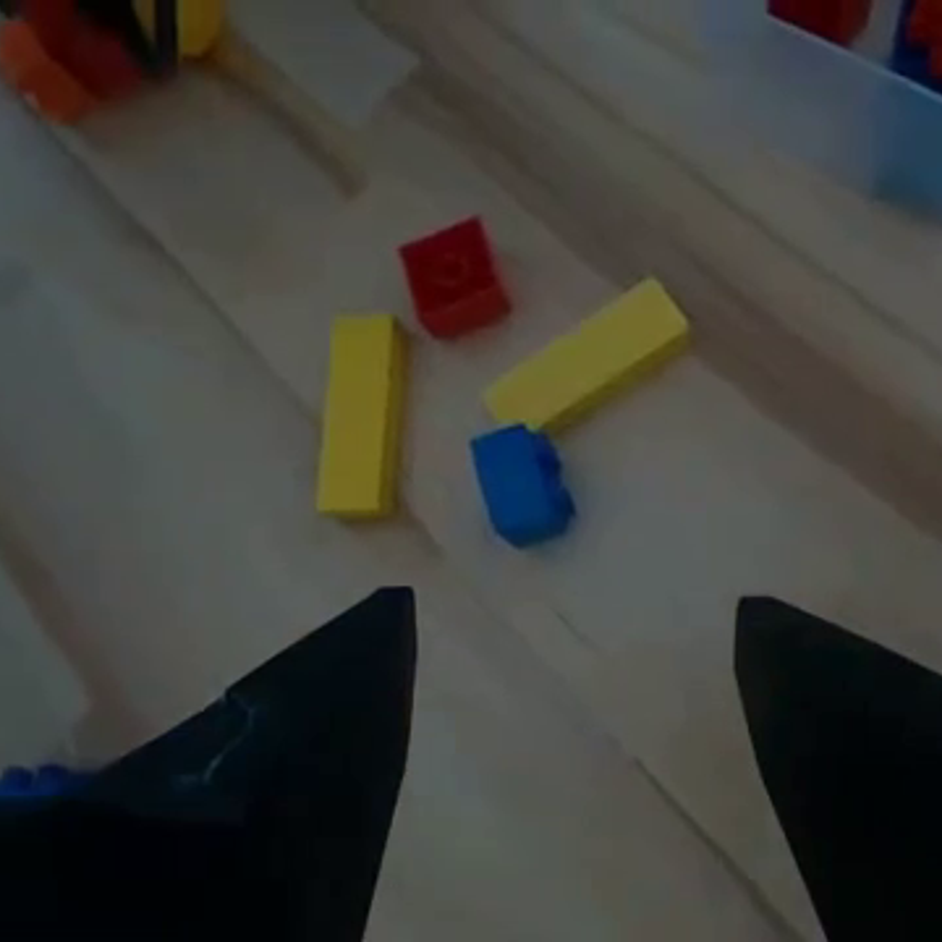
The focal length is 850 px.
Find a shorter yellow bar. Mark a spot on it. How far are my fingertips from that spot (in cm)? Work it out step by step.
Where the fingertips would meet: at (590, 619), depth ≈ 10.9 cm
Shorter yellow bar: at (634, 336), depth ≈ 28.8 cm
Ahead = object depth - fingertip depth = 28.8 - 10.9 = 17.9 cm
Right of the fingertips ≈ 3.2 cm
Down from the fingertips ≈ -6.5 cm
Total distance = sqrt(ahead^2 + right^2 + down^2) = sqrt(17.9^2 + 3.2^2 + (-6.5)^2) = 19.3 cm
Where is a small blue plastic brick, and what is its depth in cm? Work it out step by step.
Pixel: (529, 508)
Edges: (486, 497), (560, 472)
Span in the image = sqrt((560 - 486)^2 + (497 - 472)^2) = 78 px
Real span ≈ 2.6 cm
Depth = focal length * real span / span in the image = 850 * 2.6 / 78 = 28.3 cm
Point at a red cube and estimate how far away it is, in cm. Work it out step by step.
Pixel: (459, 291)
Edges: (437, 233), (472, 332)
Span in the image = sqrt((472 - 437)^2 + (332 - 233)^2) = 105 px
Real span ≈ 3.7 cm
Depth = focal length * real span / span in the image = 850 * 3.7 / 105 = 30.0 cm
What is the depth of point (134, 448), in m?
0.347
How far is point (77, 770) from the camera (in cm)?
31.7
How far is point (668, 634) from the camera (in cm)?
27.4
